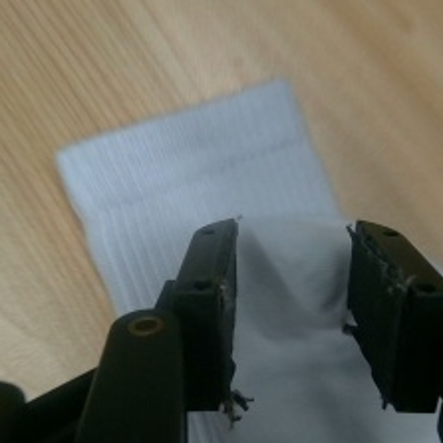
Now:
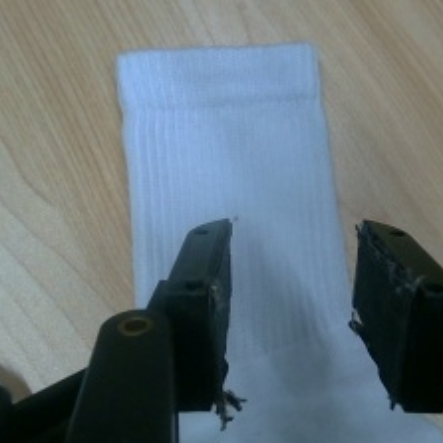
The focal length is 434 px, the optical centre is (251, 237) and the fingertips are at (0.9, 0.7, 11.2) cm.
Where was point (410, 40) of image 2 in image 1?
[434, 82]
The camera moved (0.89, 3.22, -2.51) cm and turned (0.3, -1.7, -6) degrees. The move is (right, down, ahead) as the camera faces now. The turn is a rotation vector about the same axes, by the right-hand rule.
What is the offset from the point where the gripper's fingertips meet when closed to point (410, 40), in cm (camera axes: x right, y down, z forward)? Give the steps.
Match in image 1: (434, 82)
Lens distortion: small
Without the rotation = (434, 82) rotated by (-0.3, 1.7, 6) degrees = (464, 103)
Disparity in y = 103 - 40 = 63 px
Pixels from centre = 103 - 237 = -134 px
Depth = (focal length · move down - pixels from centre · move ahead) / disparity = (434 · 3.22 - (-134) · (-2.51)) / 63 = (1397.48 - 336.34) / 63 = 1061.14 / 63 = 16.8 cm
Right of the camera = (x - centre x) · depth / focal length = (410 - 251) · 16.8 / 434 = 6.2 cm
Down from the camera = (y - centre y) · depth / focal length = (40 - 237) · 16.8 / 434 = -7.6 cm
Offset = (right, down, depth) - fingertips = (6.2, -7.6, 16.8) - (0.9, 0.7, 11.2) = (5.3, -8.3, 5.6) cm
Would closing now pinch that exact spot? no
